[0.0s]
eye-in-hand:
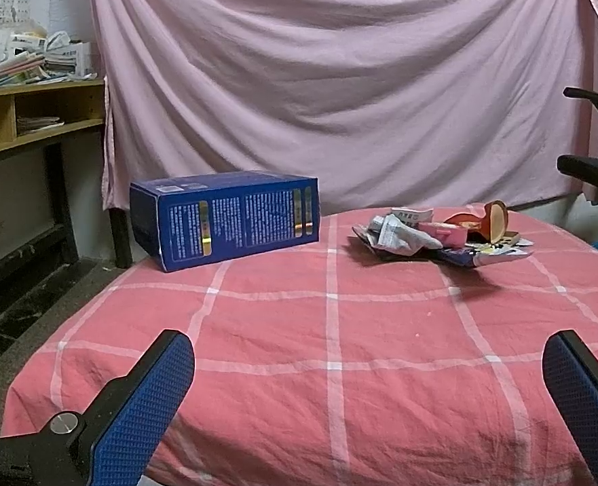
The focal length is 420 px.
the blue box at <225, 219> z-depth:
41cm.
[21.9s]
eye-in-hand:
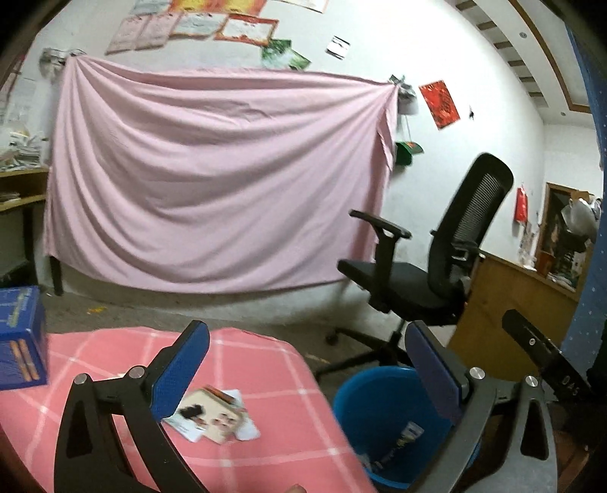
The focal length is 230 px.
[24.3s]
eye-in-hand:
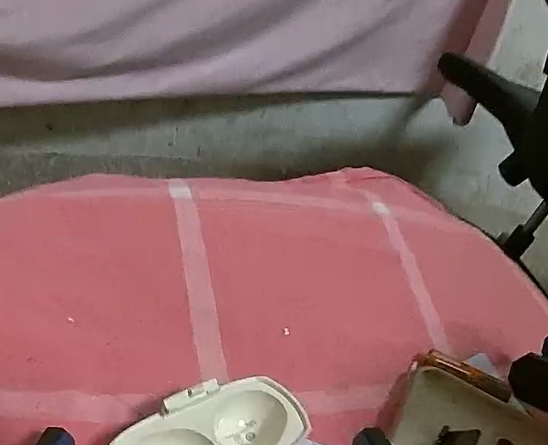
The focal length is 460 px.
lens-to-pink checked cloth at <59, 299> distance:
14cm.
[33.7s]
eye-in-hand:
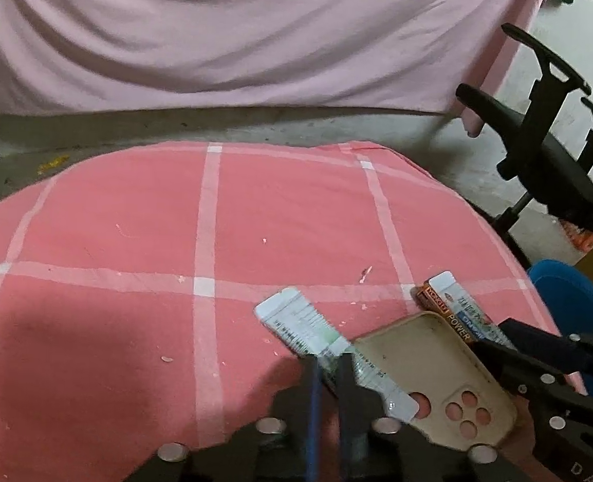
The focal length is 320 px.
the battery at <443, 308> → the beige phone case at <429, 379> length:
4cm.
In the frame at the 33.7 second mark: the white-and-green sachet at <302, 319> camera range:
13cm.
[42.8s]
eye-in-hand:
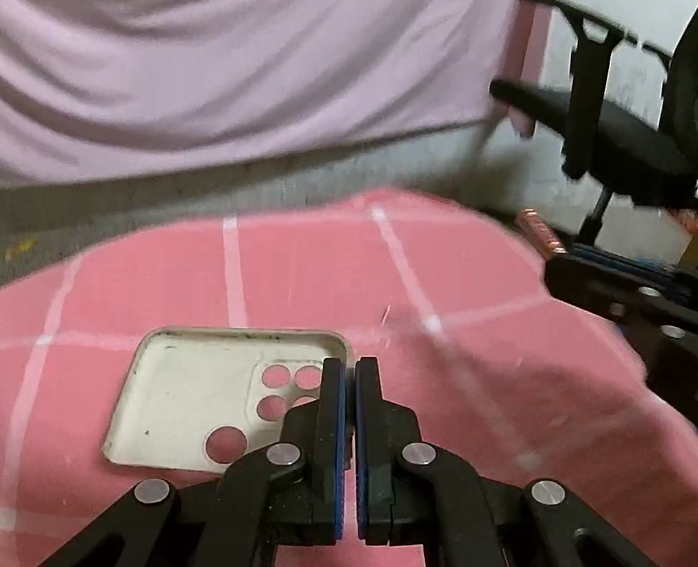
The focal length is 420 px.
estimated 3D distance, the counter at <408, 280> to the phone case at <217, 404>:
15cm.
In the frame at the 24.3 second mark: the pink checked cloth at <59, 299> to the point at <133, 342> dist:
3cm.
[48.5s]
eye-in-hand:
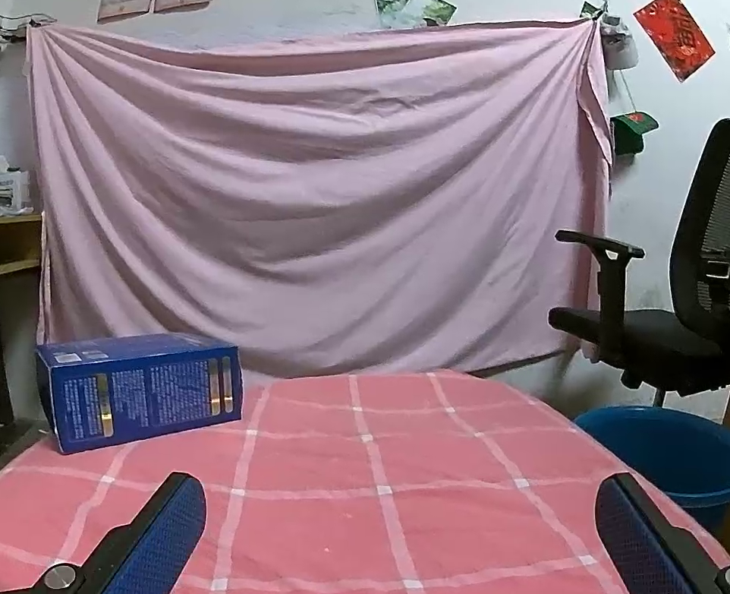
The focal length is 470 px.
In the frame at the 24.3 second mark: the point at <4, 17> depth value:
65cm.
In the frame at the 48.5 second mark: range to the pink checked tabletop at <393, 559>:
23cm.
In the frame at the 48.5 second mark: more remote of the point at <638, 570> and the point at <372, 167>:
The point at <372, 167>.
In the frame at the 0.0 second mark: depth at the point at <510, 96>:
117cm.
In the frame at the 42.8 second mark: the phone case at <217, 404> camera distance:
13cm.
